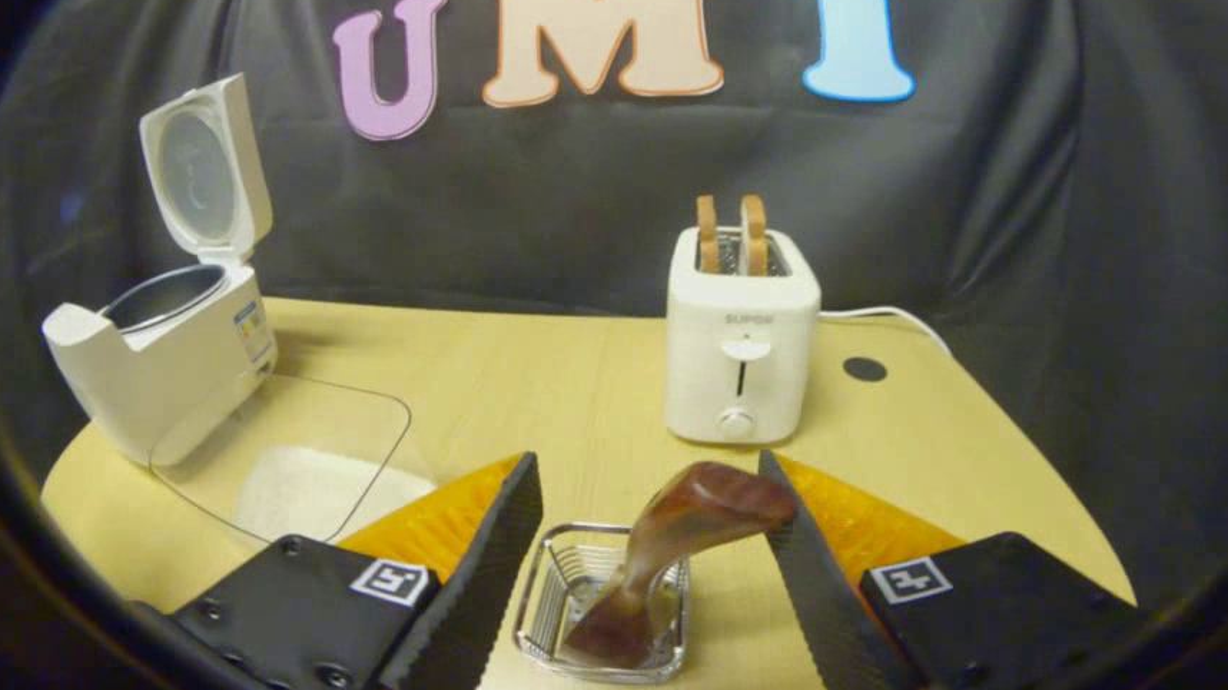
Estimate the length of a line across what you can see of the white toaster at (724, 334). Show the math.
True size ~ 11.0 cm
Edges: (667, 332), (812, 339)
Size in pixels = sqrt((812 - 667)**2 + (339 - 332)**2) = 145 px
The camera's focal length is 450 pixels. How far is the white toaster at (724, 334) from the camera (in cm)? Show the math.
Distance = focal length * true size / size in pixels = 450 * 11.0 / 145 = 34.1 cm
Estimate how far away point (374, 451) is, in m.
0.333
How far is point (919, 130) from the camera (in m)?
0.541
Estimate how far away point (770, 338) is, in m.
0.322
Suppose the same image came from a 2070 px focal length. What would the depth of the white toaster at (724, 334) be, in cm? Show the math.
Distance = focal length * true size / size in pixels = 2070 * 11.0 / 145 = 157.0 cm
